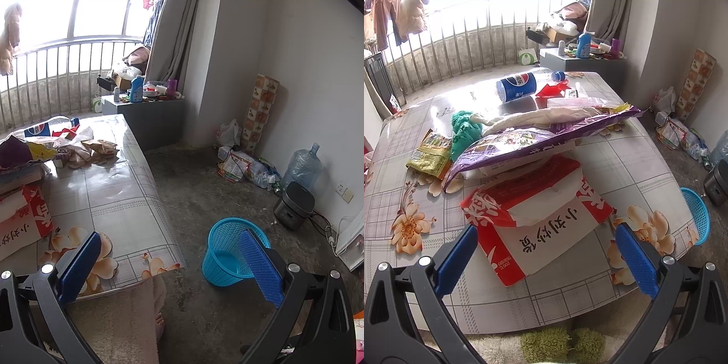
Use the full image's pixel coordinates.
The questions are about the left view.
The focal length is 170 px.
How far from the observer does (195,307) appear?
0.540 metres

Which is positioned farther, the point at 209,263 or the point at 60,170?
the point at 209,263

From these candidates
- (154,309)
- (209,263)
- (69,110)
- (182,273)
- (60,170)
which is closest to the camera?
(154,309)

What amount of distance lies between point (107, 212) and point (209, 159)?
4.059 ft

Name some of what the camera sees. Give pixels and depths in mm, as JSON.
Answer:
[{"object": "blue basket", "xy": [230, 252], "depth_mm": 722}]

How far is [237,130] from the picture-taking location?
145.1 centimetres

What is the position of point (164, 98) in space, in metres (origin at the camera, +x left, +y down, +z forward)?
(0.121, -0.633, 1.187)

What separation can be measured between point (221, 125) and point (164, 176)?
2.427 feet

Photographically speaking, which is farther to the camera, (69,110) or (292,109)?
(69,110)

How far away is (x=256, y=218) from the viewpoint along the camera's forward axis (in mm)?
971

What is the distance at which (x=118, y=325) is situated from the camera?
0.512 feet

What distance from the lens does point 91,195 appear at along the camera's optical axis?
271 mm

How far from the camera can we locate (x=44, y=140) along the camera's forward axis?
192 mm

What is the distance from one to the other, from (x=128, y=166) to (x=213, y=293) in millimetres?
598

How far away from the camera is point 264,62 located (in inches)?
47.02

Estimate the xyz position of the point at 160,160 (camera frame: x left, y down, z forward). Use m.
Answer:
(0.160, -0.164, 1.284)

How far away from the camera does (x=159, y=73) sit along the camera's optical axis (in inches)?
51.60

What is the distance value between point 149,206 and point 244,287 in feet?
2.103
